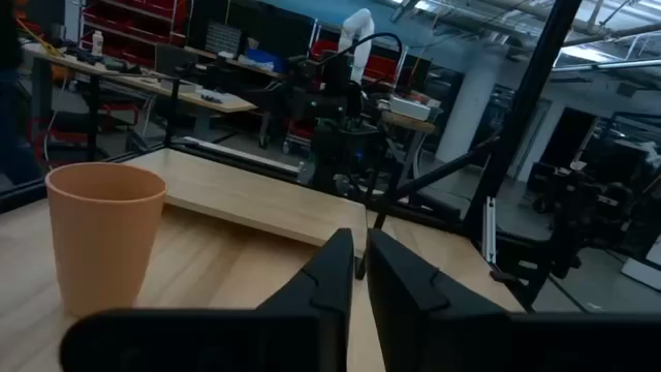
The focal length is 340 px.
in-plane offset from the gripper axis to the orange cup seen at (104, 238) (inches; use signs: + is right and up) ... -7.5, -2.8
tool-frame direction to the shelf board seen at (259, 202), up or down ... down
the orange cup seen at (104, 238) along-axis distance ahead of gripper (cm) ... 13.5
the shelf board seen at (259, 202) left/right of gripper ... left
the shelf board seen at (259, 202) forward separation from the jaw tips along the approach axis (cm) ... 39.3
